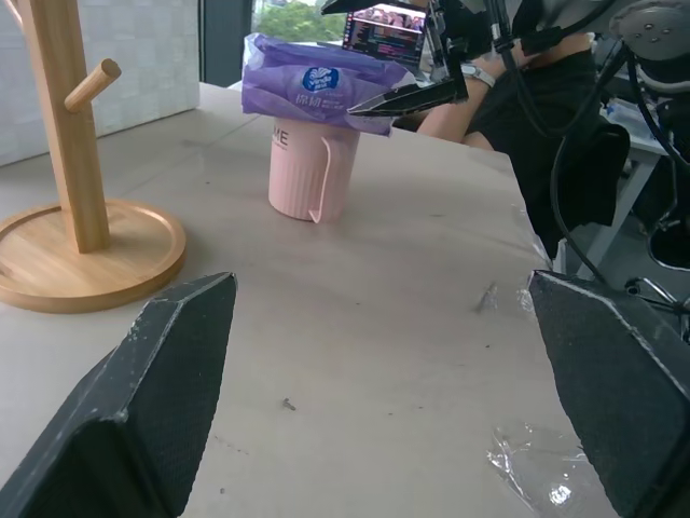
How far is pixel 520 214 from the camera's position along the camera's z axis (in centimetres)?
49.5

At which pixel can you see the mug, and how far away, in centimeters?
(311, 172), 36.1 centimeters

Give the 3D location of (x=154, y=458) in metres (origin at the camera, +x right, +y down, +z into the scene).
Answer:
(-0.028, 0.029, 0.062)

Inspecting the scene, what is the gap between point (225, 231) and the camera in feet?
1.188

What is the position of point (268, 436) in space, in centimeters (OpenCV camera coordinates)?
(-3.8, 8.8, 21.1)

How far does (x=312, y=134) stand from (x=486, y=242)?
0.204m

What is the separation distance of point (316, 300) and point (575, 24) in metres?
0.260

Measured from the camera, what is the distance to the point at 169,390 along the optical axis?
0.218 ft

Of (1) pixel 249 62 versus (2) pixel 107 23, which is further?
(2) pixel 107 23

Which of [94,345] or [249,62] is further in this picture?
[249,62]

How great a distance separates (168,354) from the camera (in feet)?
0.219

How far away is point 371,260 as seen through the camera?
14.15 inches

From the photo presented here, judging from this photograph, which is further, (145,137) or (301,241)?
(145,137)

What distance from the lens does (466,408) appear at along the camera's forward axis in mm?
245

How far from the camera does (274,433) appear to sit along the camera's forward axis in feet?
0.700

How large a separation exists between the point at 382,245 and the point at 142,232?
19.7cm

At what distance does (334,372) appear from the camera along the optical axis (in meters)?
0.252

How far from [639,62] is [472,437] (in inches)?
11.90
